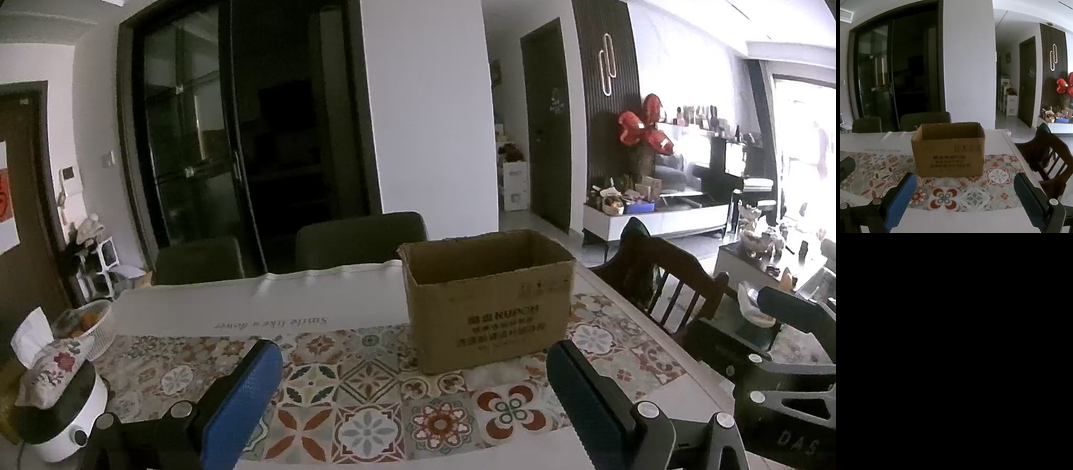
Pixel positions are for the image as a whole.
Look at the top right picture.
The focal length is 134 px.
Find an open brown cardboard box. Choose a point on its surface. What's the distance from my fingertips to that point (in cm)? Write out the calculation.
Where the fingertips would meet: at (966, 172), depth ~ 12.9 cm
Open brown cardboard box: at (949, 149), depth ~ 40.3 cm
Ahead = object depth - fingertip depth = 40.3 - 12.9 = 27.4 cm
Right of the fingertips ~ -4.9 cm
Down from the fingertips ~ 0.8 cm
Straight-line distance = sqrt(ahead**2 + right**2 + down**2) = sqrt(27.4**2 + (-4.9)**2 + 0.8**2) = 27.8 cm
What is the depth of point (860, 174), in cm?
43.2
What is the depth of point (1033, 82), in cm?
253.0
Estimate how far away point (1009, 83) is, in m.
3.861
